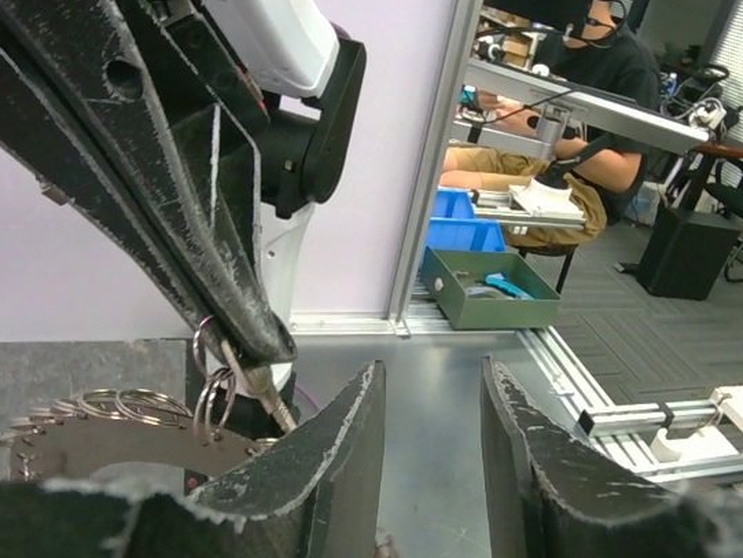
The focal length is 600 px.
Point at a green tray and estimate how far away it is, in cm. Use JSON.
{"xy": [496, 311], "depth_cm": 101.1}
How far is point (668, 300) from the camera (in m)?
3.259
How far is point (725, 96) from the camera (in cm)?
435.9
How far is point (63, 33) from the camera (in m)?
0.131
